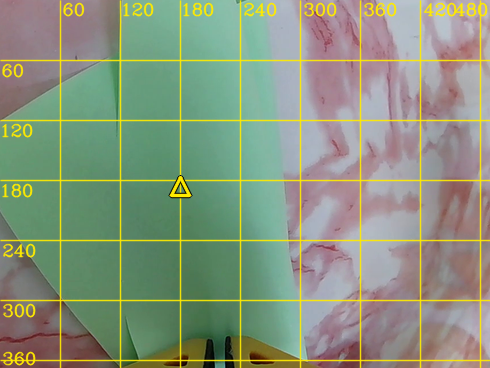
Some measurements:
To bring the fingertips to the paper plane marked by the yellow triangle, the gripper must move 0.2 centimetres to the left, 4.0 centimetres up and 1.0 centimetres forward.
